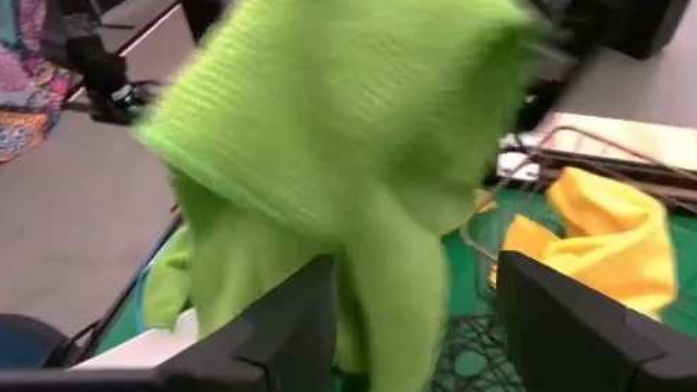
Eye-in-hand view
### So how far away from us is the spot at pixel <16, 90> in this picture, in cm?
221.2cm

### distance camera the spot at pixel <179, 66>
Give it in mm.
2535mm

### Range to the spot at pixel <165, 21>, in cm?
294.0cm

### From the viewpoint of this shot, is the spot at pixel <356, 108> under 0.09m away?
no

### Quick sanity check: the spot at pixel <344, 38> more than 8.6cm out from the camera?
yes

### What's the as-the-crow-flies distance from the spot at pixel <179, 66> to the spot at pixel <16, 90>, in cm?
74.6cm

